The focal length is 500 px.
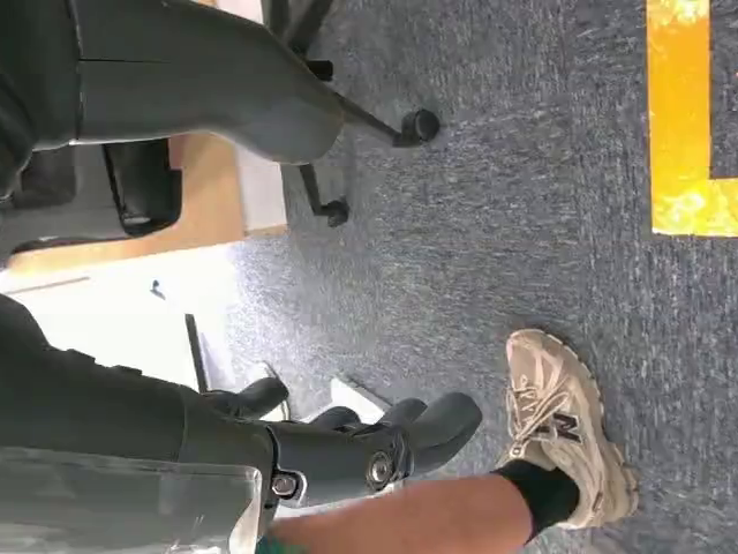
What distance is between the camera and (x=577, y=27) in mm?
679

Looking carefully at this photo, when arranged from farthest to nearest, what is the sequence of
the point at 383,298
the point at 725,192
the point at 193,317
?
the point at 193,317
the point at 383,298
the point at 725,192

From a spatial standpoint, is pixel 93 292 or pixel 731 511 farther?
pixel 93 292

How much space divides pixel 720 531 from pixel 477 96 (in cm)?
70.2

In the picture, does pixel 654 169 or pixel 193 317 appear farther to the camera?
pixel 193 317

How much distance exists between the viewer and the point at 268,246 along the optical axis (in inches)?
64.59

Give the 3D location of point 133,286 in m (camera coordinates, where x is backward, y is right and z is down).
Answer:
(-3.597, -1.756, 0.073)

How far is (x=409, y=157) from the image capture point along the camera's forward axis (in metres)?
0.994

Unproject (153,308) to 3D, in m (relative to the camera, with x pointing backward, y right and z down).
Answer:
(-3.402, -1.511, 0.223)

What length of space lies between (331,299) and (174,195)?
630mm

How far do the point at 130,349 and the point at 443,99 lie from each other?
282.7cm

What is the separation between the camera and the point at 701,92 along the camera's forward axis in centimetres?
58.3

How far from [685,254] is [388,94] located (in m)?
0.613

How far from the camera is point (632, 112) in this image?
0.645 meters

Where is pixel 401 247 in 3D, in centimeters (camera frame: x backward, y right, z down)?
(-107.4, 6.8, -6.2)

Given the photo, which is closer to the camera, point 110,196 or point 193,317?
point 110,196

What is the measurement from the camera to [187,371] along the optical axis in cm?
302.6

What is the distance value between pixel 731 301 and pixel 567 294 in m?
0.210

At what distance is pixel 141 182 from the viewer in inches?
30.66

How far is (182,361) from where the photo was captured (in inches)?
121.18

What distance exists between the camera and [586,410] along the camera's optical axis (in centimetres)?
75.0

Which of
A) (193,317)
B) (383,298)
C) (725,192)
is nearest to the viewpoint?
(725,192)

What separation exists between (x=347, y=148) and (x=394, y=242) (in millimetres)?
256
